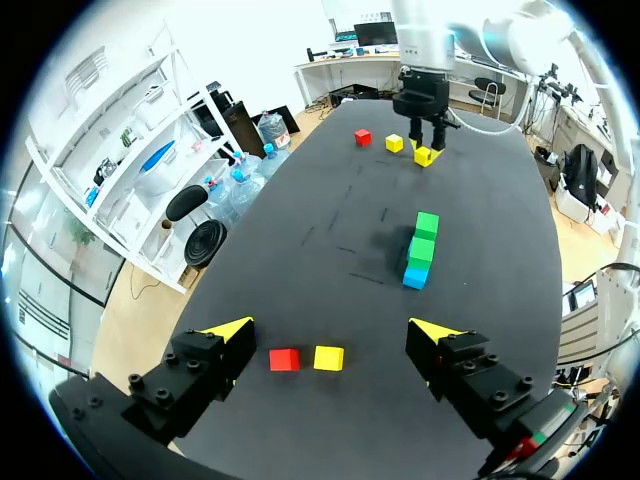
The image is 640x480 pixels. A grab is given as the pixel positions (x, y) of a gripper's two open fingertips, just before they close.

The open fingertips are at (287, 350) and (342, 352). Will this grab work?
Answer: No

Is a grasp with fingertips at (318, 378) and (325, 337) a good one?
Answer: Yes

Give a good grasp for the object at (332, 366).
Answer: [[312, 357], [351, 359]]

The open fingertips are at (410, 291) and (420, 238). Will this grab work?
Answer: Yes

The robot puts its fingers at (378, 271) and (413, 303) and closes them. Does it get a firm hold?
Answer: No

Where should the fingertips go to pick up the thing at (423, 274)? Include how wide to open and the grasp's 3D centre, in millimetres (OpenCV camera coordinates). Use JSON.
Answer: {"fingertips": [[399, 261], [436, 269]], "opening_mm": 52, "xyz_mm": [120, 28, 267]}

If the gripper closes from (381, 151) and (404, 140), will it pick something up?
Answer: Yes

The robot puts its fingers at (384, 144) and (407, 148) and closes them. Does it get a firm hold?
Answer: No

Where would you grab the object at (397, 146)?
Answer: [[381, 148], [407, 143]]

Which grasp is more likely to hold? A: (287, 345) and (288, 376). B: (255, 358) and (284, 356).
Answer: A

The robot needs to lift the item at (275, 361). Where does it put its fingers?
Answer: [[287, 346], [287, 375]]

